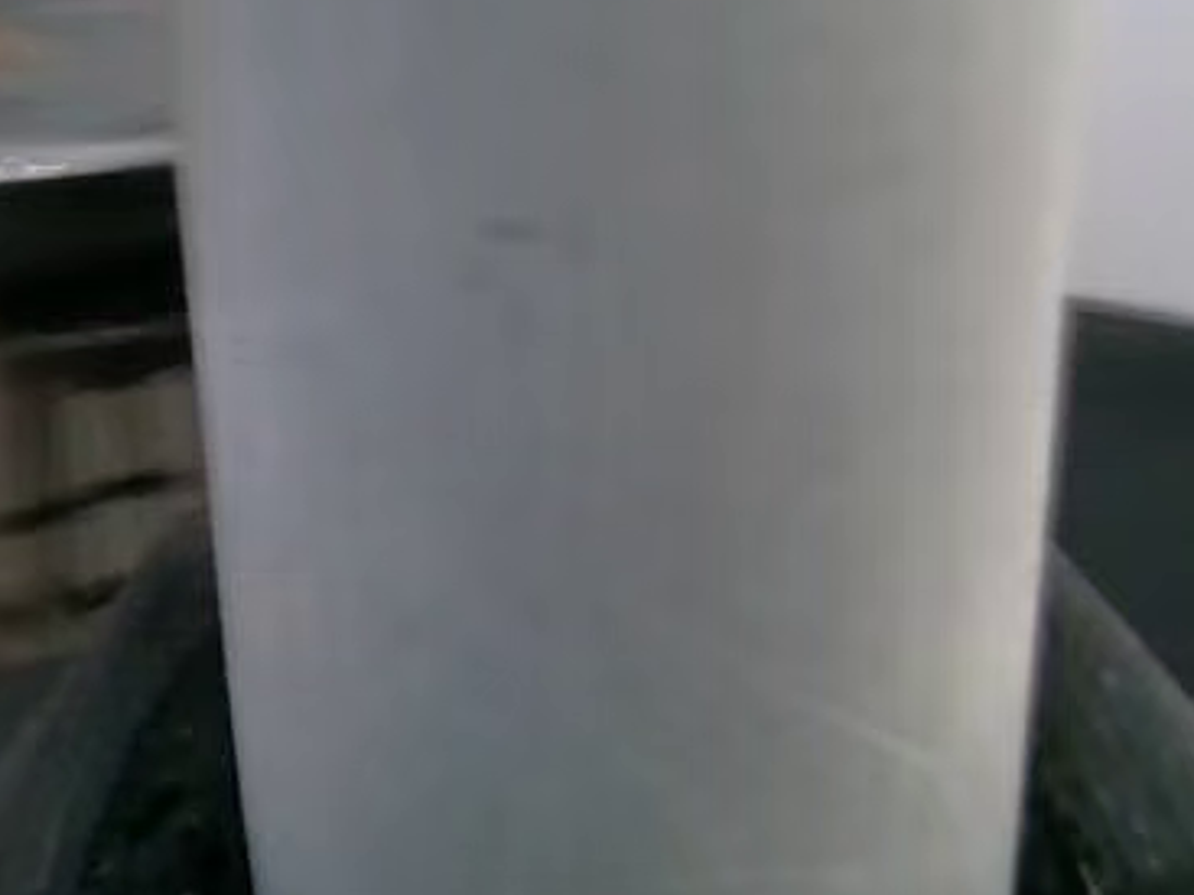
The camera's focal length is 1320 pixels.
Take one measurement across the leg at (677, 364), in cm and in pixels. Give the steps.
True size ≈ 3.7 cm
Opposite edges: (200, 364), (1058, 364)
Size in the image = 1058 − 200 = 858 px
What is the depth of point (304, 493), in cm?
5.3
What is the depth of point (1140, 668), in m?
0.064
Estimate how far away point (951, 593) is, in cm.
5.3
